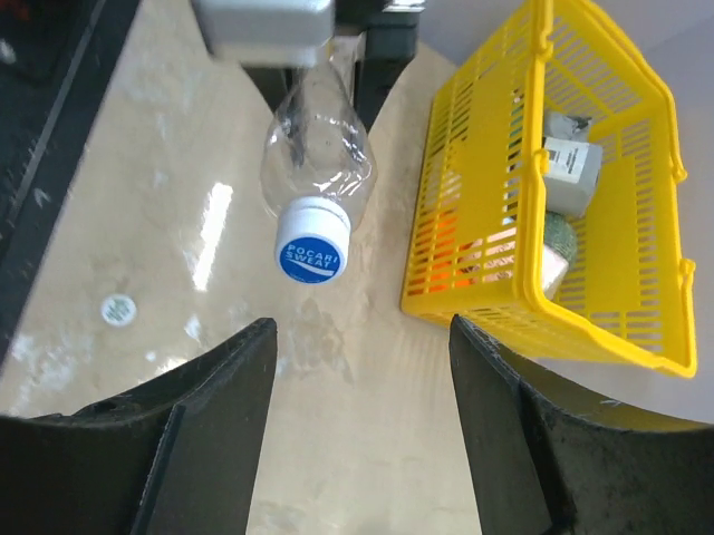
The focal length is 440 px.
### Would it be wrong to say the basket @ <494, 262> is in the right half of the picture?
No

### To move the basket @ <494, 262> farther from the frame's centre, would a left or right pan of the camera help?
Left

